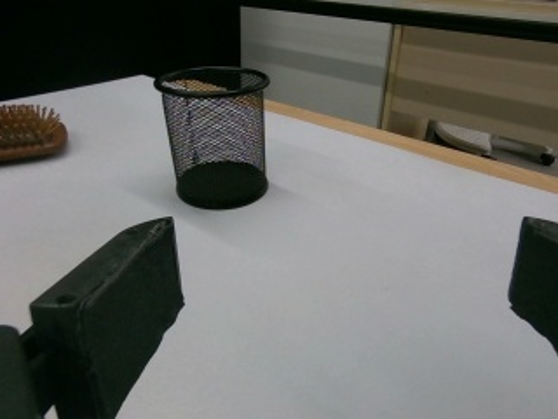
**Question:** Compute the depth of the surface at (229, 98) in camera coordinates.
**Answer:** 0.280 meters

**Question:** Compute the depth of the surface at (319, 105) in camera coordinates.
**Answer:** 1.659 meters

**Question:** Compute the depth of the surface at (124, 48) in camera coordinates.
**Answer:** 1.495 meters

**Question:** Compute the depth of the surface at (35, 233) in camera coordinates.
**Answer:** 0.297 meters

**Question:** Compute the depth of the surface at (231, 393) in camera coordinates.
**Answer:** 0.185 meters

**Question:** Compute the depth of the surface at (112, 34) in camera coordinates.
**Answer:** 1.446 meters

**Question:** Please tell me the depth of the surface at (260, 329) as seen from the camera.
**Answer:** 0.217 meters

